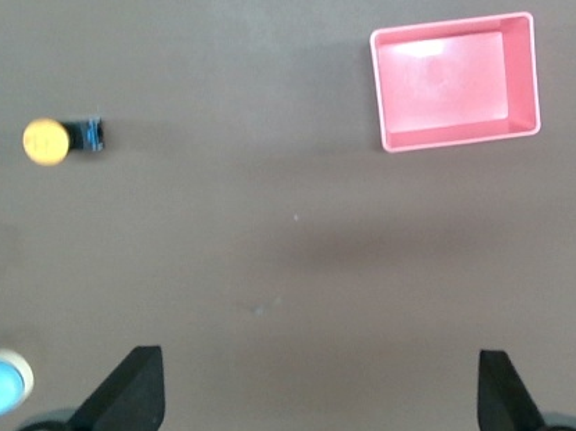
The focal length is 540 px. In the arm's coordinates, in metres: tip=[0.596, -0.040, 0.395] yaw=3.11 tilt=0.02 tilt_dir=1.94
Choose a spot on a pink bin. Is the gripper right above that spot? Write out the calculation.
Pink bin: at (455, 79)
Where the gripper would land: (343, 174)
Error right in the picture ~ 0.114 m
Error up in the picture ~ 0.095 m
Picture right, in the arm's axes = (cos(yaw), sin(yaw)) = (cos(3.11), sin(3.11)) = (-1.000, 0.032)
Picture up, in the arm's axes = (-sin(yaw), cos(yaw)) = (-0.032, -1.000)
Move = error right * picture right + error up * picture up = 0.114 * (-1.000, 0.032) + 0.095 * (-0.032, -1.000) = (-0.117, -0.091) m
New position = tip + move = (0.596, -0.040) + (-0.117, -0.091) = (0.479, -0.131) m
Length of the move = sqrt((-0.117)**2 + (-0.091)**2) = 0.148 m
Lined up (within 0.02 m)? 0.148 >= 0.02, so no
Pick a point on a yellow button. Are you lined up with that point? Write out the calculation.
Yellow button: at (45, 139)
Where the gripper would land: (343, 174)
Error right in the picture ~ -0.263 m
Error up in the picture ~ 0.047 m
Picture right, in the arm's axes = (cos(yaw), sin(yaw)) = (cos(3.11), sin(3.11)) = (-1.000, 0.032)
Picture up, in the arm's axes = (-sin(yaw), cos(yaw)) = (-0.032, -1.000)
Move = error right * picture right + error up * picture up = -0.263 * (-1.000, 0.032) + 0.047 * (-0.032, -1.000) = (0.261, -0.055) m
New position = tip + move = (0.596, -0.040) + (0.261, -0.055) = (0.857, -0.095) m
Length of the move = sqrt(0.261**2 + (-0.055)**2) = 0.267 m
Lined up (within 0.02 m)? 0.267 >= 0.02, so no
